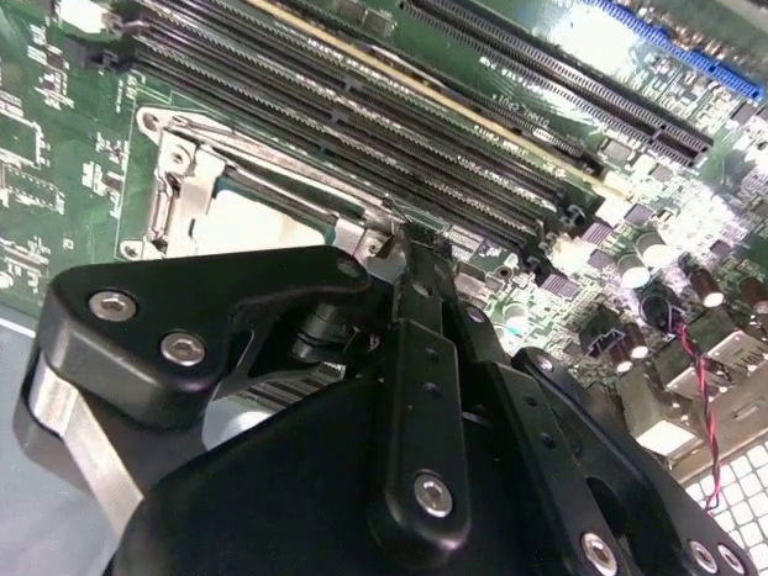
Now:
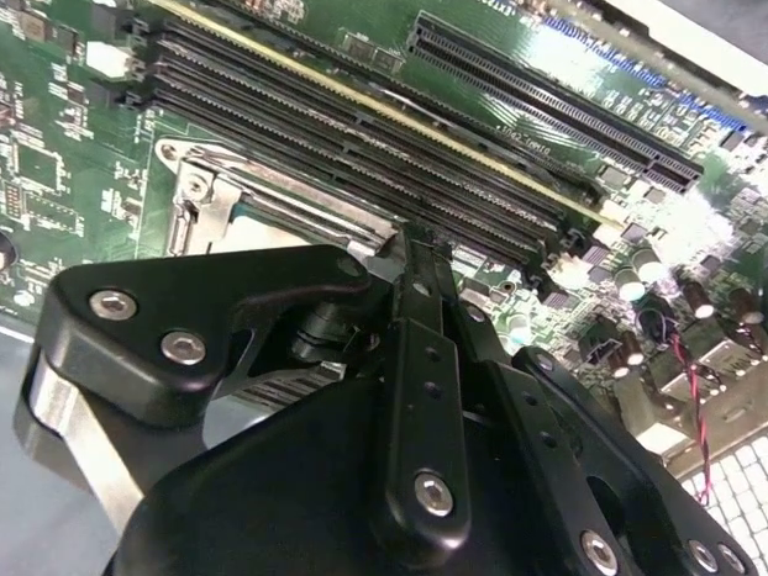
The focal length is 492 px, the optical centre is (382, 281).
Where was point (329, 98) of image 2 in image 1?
[317, 62]
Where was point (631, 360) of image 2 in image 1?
[635, 353]
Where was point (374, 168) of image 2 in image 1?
[365, 140]
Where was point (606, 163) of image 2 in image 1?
[609, 137]
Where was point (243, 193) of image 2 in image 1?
[227, 165]
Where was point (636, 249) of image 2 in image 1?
[640, 233]
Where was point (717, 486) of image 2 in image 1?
[727, 489]
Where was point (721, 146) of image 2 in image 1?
[732, 118]
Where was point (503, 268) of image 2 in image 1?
[499, 252]
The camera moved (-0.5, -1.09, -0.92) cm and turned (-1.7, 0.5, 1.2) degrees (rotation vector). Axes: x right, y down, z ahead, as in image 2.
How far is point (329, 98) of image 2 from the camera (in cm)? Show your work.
Match in image 1: (317, 62)
Lens distortion: small
Without the rotation = (317, 62) rotated by (1.7, -0.5, -1.2) degrees = (307, 45)
Parallax in y = 45 - 98 = -53 px
Pixels from centre = 45 - 281 = -236 px
Depth = (focal length * move down - pixels from centre * move ahead) / parallax = (492 * (-1.09) - (-236) * (-0.92)) / (-53) = (-536.28 - 217.12) / (-53) = -753.4 / (-53) = 14.2 cm
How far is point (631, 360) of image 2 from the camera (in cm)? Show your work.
Match in image 1: (635, 353)
Lens distortion: small
Without the rotation = (635, 353) rotated by (1.7, -0.5, -1.2) degrees = (630, 333)
Parallax in y = 333 - 360 = -27 px
Pixels from centre = 333 - 281 = 52 px
Depth = (focal length * move down - pixels from centre * move ahead) / parallax = (492 * (-1.09) - 52 * (-0.92)) / (-27) = (-536.28 - (-47.84)) / (-27) = -488.44 / (-27) = 18.1 cm
